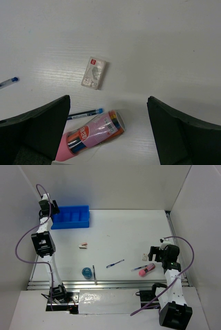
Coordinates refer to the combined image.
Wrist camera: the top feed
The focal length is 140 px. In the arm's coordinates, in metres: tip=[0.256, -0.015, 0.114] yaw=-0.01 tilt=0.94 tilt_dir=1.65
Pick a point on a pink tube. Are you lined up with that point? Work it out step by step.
Pink tube: at (91, 134)
Going straight down, the gripper lands at: (117, 95)
Error right in the image ~ -0.034 m
Error up in the image ~ -0.059 m
Image right, in the arm's axes = (cos(yaw), sin(yaw)) = (cos(-0.01), sin(-0.01)) = (1.000, -0.010)
Image up, in the arm's axes = (-sin(yaw), cos(yaw)) = (0.010, 1.000)
Move = error right * image right + error up * image up = -0.034 * (1.000, -0.010) + (-0.059) * (0.010, 1.000) = (-0.035, -0.059) m
Target = tip + move = (0.256, -0.015) + (-0.035, -0.059) = (0.221, -0.074) m
Distance to move = sqrt((-0.035)**2 + (-0.059)**2) = 0.069 m
Lined up (within 0.02 m)? 0.069 >= 0.02, so no
